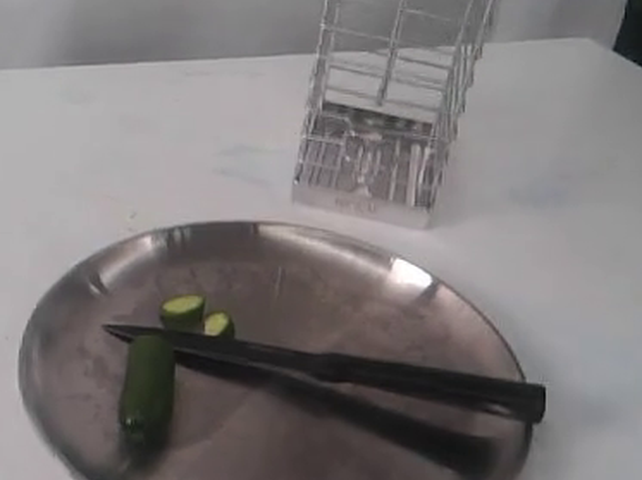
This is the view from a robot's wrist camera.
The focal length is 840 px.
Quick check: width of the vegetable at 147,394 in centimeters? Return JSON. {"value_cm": 2.4}
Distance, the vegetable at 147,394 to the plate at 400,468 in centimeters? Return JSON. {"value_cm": 12.5}
